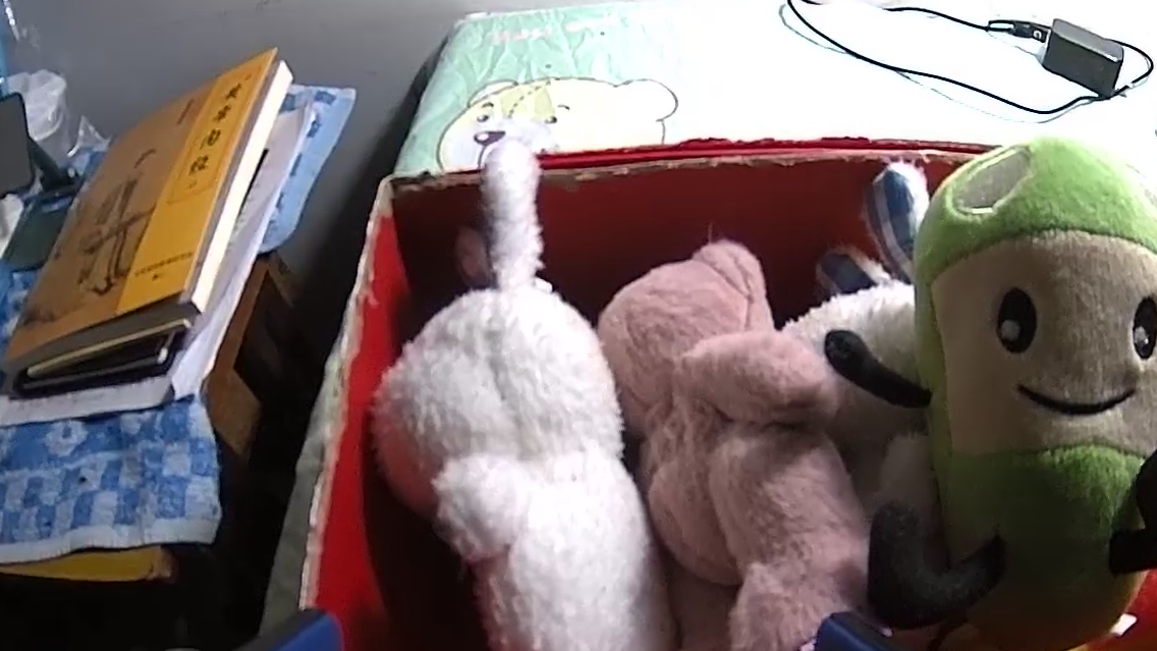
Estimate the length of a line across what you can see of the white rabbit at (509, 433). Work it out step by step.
True span ≈ 7.0 cm
Opposite edges: (380, 468), (619, 405)
Span in pixels = √((619 - 380)² + (468 - 405)²) = 247 px
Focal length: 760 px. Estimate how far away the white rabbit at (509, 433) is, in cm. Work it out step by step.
Depth = focal length × true span / span in pixels = 760 × 7.0 / 247 = 21.5 cm
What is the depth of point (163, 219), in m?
0.403
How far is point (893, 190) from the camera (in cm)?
23.8
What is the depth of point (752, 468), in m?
0.183
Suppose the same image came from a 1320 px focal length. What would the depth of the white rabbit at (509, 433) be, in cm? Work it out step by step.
Depth = focal length × true span / span in pixels = 1320 × 7.0 / 247 = 37.4 cm
